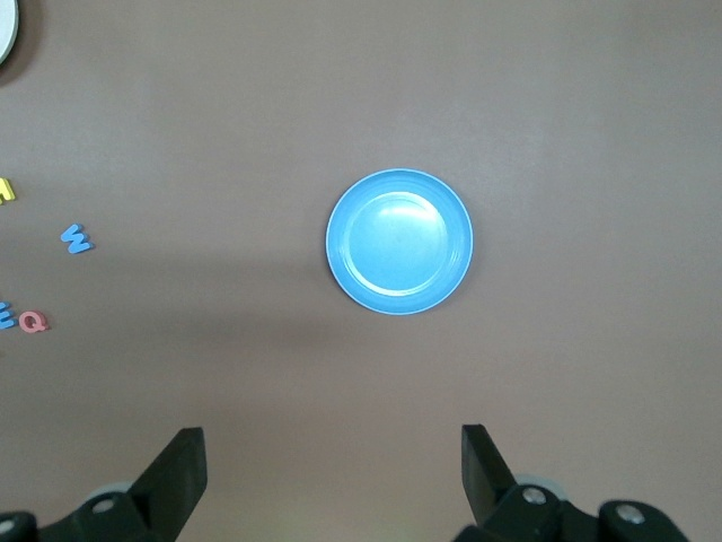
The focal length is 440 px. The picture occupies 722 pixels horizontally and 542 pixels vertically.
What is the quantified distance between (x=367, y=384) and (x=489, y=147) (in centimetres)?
37.6

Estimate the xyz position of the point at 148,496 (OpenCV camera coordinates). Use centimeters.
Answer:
(-5.6, 5.8, 11.3)

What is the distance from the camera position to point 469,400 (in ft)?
2.102

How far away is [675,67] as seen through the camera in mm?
568

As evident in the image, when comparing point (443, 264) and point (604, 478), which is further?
point (604, 478)

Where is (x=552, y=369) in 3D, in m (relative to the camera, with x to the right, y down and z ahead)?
(0.274, 0.141, 0.631)

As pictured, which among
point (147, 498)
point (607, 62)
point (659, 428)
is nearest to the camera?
point (147, 498)

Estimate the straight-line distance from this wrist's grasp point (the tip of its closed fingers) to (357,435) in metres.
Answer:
0.523

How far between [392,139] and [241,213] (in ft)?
0.761

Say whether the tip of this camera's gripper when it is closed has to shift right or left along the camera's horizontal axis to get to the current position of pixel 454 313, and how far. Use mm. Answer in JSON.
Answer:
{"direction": "right", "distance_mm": 140}

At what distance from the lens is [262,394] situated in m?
0.649

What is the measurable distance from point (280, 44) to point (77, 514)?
599 mm

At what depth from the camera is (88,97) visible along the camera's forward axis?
0.595 meters

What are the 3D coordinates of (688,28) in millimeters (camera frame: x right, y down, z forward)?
(421, -316, 561)

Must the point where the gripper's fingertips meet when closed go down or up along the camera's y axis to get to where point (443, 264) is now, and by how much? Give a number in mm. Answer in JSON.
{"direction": "up", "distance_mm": 71}

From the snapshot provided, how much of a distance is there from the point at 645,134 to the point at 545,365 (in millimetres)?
343

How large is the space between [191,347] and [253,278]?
0.141 m

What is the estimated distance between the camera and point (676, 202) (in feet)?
1.942

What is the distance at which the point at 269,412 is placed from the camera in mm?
653

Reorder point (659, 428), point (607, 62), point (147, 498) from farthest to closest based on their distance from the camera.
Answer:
point (659, 428) > point (607, 62) > point (147, 498)

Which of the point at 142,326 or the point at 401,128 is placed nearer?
the point at 401,128

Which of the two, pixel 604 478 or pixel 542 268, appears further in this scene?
pixel 604 478

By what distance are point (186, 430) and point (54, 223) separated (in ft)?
2.033

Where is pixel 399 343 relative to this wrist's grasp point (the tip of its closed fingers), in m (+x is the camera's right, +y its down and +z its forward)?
(0.063, 0.043, 0.468)

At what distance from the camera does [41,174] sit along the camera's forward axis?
612mm

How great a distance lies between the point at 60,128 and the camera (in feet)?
1.975

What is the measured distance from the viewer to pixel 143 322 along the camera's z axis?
639mm
